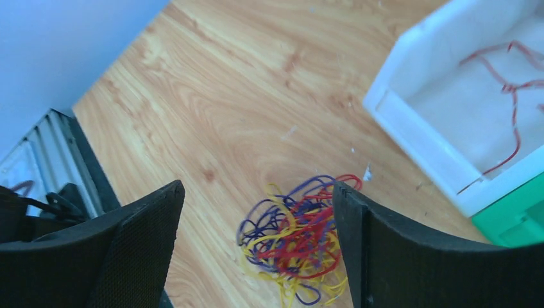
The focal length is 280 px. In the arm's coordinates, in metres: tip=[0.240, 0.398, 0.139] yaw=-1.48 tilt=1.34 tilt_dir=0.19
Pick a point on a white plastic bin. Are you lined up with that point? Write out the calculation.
White plastic bin: at (439, 102)
Spot straight below the gripper: (310, 226)
Offset right in the image ~ 0.125 m
Offset up in the image ~ 0.101 m
Image right, in the arm's axes = (cos(yaw), sin(yaw)) = (cos(-1.48), sin(-1.48)) = (0.091, -0.996)
Image up, in the arm's axes = (-sin(yaw), cos(yaw)) = (0.996, 0.091)
Move = offset right * image right + offset up * image up = 0.125 * (0.091, -0.996) + 0.101 * (0.996, 0.091) = (0.112, -0.115) m
Target = tip + move = (0.240, 0.398) + (0.112, -0.115) = (0.352, 0.283) m
Length of the move = sqrt(0.112**2 + (-0.115)**2) = 0.161 m
Lined up (within 0.02 m)? 0.161 >= 0.02, so no
